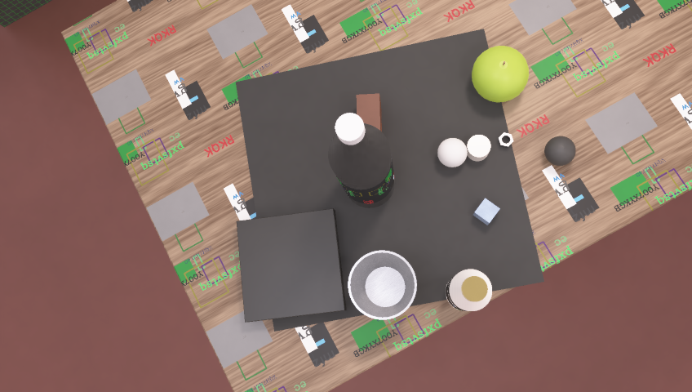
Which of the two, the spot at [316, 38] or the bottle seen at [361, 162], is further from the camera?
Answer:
The spot at [316, 38]
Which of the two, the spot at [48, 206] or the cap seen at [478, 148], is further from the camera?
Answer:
The spot at [48, 206]
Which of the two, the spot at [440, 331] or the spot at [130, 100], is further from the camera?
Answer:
The spot at [440, 331]
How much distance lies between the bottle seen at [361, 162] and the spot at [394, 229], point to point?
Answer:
0.233 m
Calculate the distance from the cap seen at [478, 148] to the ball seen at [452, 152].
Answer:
0.043 m
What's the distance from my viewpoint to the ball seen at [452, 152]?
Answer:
0.903 m
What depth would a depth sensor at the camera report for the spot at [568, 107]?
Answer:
0.942 m
